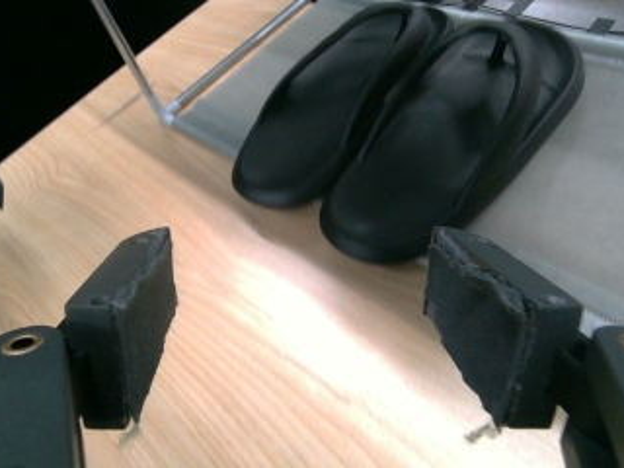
(1) I'm about to grab the black slipper located at x=480, y=102. How wide is it? A rough figure will do. Reply in plain English.
Solution: Approximately 107 mm.
(2) At what distance from the camera does the black slipper located at x=480, y=102 appear? A rough figure will do. Reply in plain English.
Solution: The depth is 309 mm.
